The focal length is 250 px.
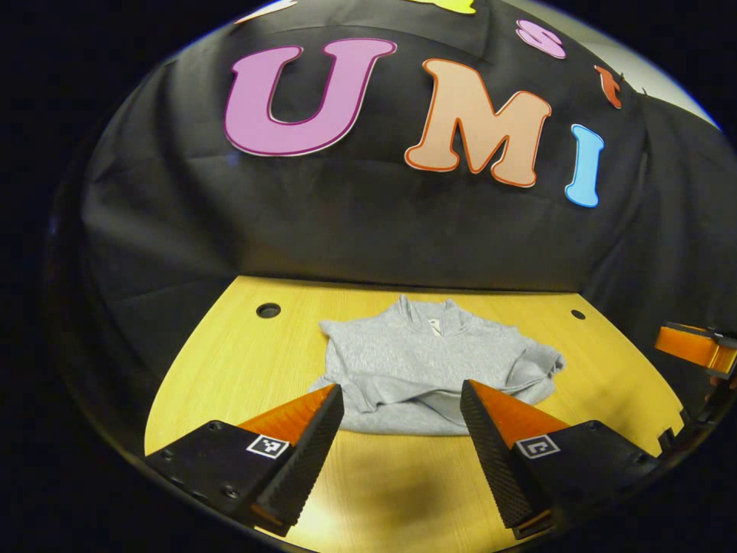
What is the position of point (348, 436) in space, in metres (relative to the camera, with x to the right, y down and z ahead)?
(-0.035, 0.235, 0.256)

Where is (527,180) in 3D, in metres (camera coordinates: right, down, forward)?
(0.356, -0.259, 0.441)

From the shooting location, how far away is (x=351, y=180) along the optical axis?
0.462 m

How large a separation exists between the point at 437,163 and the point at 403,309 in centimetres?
34.9

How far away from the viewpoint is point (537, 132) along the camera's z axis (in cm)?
36.6

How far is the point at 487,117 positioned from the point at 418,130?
15.9 centimetres

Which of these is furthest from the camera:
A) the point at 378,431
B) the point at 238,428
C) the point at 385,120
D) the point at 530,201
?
the point at 530,201

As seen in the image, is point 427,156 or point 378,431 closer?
point 378,431

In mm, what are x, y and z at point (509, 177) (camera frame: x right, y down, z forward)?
(304, -256, 441)

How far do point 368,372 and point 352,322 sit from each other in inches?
5.15

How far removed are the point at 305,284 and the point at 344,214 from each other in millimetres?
221

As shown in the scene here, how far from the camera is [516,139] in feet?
1.265

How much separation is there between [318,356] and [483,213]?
48.1cm

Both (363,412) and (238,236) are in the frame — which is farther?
(238,236)

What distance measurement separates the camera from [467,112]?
0.362 meters

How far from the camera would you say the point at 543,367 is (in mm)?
319

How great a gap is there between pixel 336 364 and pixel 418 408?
14.0cm

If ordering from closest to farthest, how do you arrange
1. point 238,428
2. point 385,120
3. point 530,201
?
point 238,428 → point 385,120 → point 530,201

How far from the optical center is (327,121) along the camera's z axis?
0.376 m

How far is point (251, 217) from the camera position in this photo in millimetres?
495

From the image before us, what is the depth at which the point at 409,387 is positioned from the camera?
294 mm

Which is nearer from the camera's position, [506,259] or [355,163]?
[355,163]

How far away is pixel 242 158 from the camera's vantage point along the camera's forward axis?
1.353 feet
